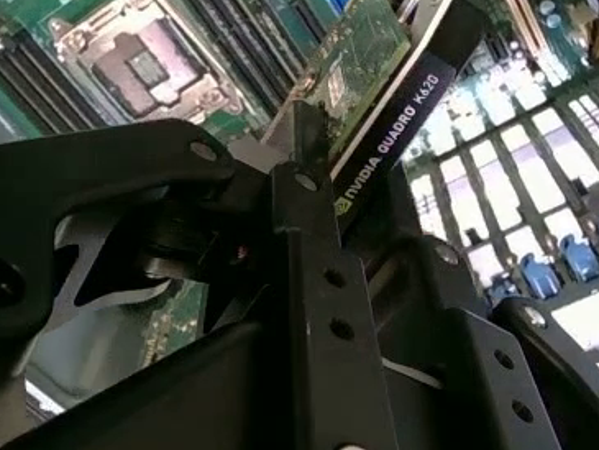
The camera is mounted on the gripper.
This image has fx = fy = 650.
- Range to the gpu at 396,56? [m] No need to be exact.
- 0.13 m
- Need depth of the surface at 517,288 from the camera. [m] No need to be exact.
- 0.31 m
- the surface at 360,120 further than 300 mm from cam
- no
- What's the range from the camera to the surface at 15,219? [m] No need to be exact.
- 0.08 m
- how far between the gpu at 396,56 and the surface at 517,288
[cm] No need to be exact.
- 21 cm
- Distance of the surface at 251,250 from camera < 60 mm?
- no
